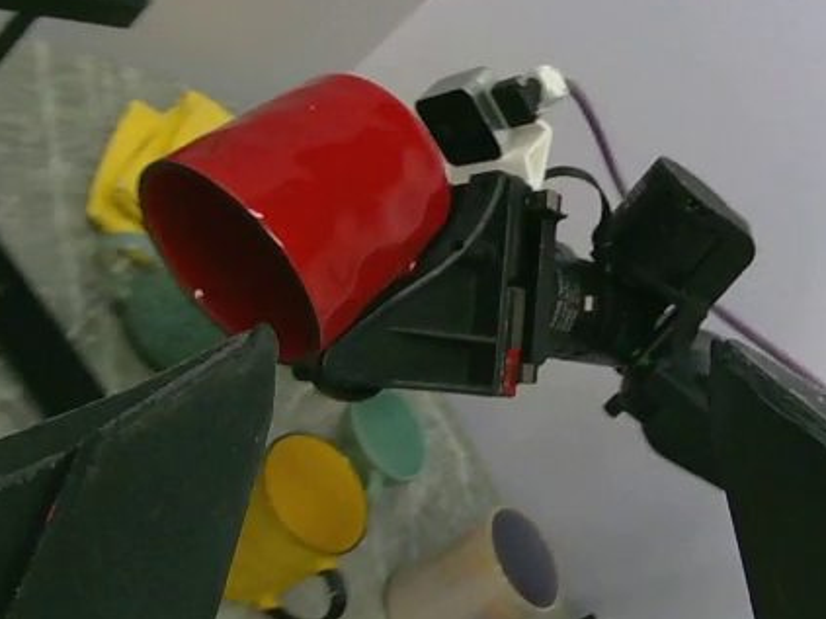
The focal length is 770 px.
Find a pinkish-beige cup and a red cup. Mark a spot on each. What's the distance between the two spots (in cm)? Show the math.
Pinkish-beige cup: pixel (465, 596), depth ≈ 56.5 cm
Red cup: pixel (286, 217), depth ≈ 25.0 cm
Difference across the image ≈ 26.6 cm
Depth difference = 56.5 - 25.0 = 31.5 cm
Straight-line distance = √(difference across the image² + depth difference²) = √(26.6² + 31.5²) = 41.2 cm
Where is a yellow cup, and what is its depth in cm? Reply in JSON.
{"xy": [309, 500], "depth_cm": 49.5}
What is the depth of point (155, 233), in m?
0.28
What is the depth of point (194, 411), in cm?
11.4
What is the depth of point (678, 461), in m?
0.40
